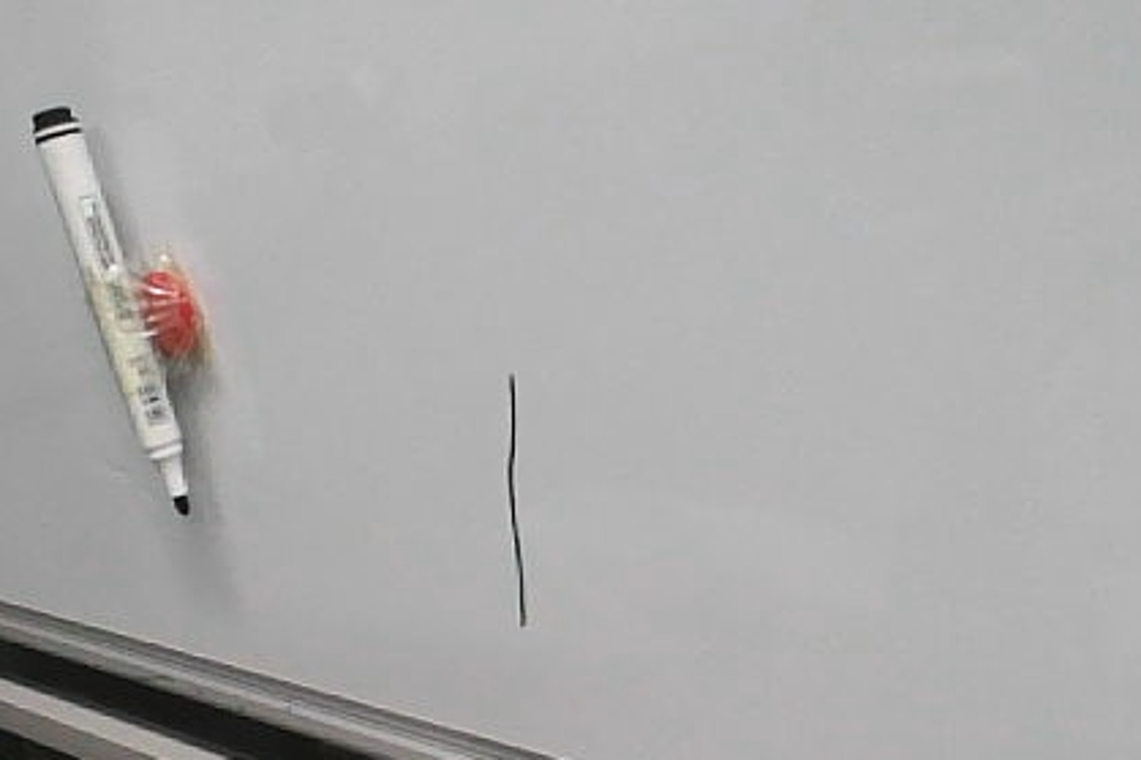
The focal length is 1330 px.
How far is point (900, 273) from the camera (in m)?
0.293
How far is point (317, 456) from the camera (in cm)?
43.6
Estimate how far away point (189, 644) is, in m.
0.526
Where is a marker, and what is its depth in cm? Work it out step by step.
Pixel: (58, 140)
Edge pixels: (50, 109), (187, 514)
Apparent size = sqrt((187 - 50)^2 + (514 - 109)^2) = 428 px
Real size: about 13.7 cm
Depth = focal length * real size / apparent size = 1330 * 13.7 / 428 = 42.6 cm
